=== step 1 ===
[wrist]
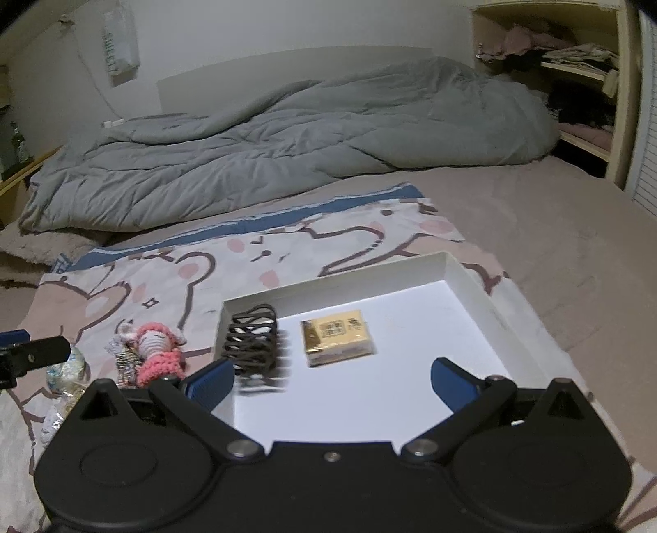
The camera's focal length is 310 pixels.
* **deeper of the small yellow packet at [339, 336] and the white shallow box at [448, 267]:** the white shallow box
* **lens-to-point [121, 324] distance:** 16.8 inches
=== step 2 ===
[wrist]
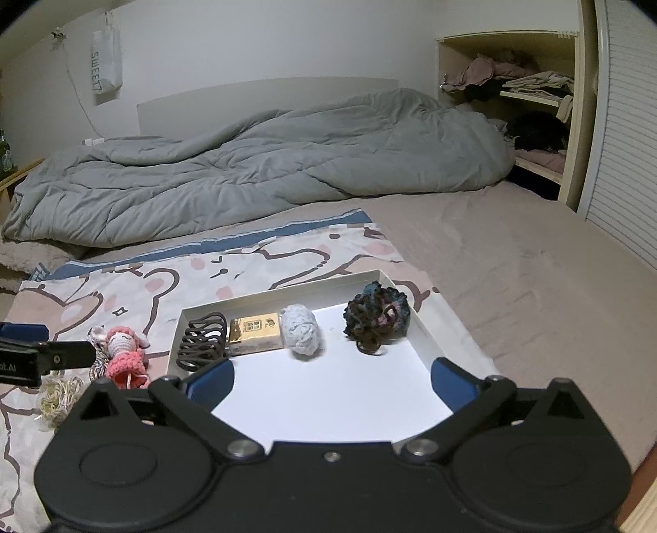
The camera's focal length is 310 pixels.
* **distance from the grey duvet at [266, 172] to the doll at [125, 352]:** 25.0 inches
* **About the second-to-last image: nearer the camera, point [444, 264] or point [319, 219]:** point [444, 264]
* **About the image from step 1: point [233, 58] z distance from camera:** 36.0 inches
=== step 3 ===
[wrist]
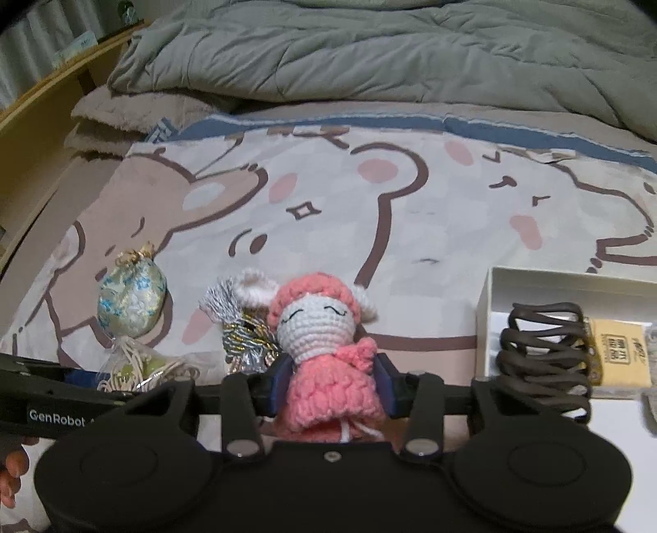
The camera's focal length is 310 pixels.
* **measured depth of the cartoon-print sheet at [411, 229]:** 10.5 inches
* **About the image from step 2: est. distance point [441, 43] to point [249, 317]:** 60.6 inches
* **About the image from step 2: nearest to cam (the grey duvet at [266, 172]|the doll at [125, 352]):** the doll
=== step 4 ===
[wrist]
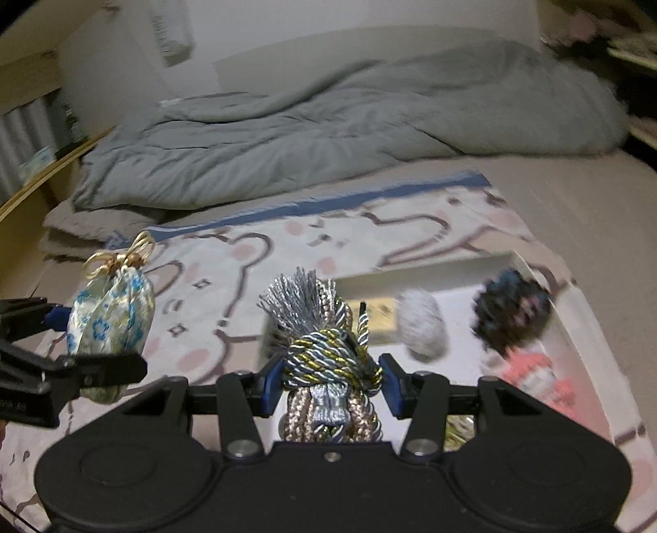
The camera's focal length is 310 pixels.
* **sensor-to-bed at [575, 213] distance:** 18.0 inches
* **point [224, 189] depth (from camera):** 28.8 inches
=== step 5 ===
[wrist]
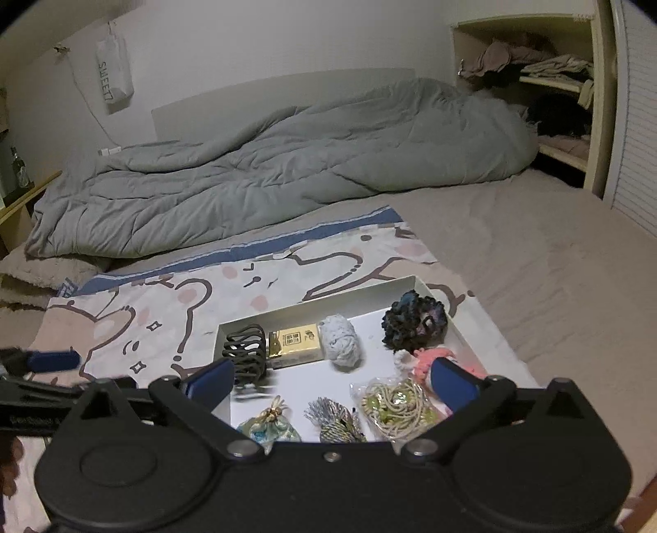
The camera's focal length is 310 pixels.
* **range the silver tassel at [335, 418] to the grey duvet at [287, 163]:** 29.0 inches
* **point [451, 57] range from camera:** 43.5 inches
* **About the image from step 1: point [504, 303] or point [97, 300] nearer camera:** point [504, 303]
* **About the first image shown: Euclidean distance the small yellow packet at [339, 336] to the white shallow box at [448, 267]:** 7.4 inches
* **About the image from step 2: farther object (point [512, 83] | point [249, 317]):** point [512, 83]
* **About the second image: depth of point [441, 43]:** 42.8 inches
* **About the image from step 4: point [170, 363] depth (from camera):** 14.9 inches
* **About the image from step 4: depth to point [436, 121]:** 26.3 inches
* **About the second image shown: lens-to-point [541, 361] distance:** 14.6 inches
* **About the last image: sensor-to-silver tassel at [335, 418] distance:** 12.1 inches
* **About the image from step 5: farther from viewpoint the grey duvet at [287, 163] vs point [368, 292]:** the grey duvet at [287, 163]
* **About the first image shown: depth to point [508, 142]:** 30.5 inches
